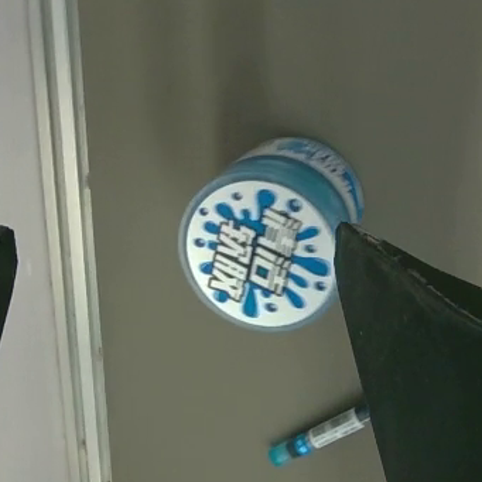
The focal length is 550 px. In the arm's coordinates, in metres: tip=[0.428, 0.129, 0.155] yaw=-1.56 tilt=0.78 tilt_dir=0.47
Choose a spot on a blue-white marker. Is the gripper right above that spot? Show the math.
Blue-white marker: pixel (345, 424)
Going straight down, the gripper lands at: (242, 190)
Gap right in the image ≈ 0.037 m
Gap up in the image ≈ -0.133 m
Image right, in the arm's axes = (cos(yaw), sin(yaw)) = (cos(-1.56), sin(-1.56)) = (0.011, -1.000)
Image up, in the arm's axes = (-sin(yaw), cos(yaw)) = (1.000, 0.011)
Move = gap right * image right + gap up * image up = 0.037 * (0.011, -1.000) + (-0.133) * (1.000, 0.011) = (-0.133, -0.038) m
Target = tip + move = (0.428, 0.129) + (-0.133, -0.038) = (0.295, 0.091) m
Length of the move = sqrt((-0.133)^2 + (-0.038)^2) = 0.138 m
Lined up (within 0.02 m)? 0.138 >= 0.02, so no
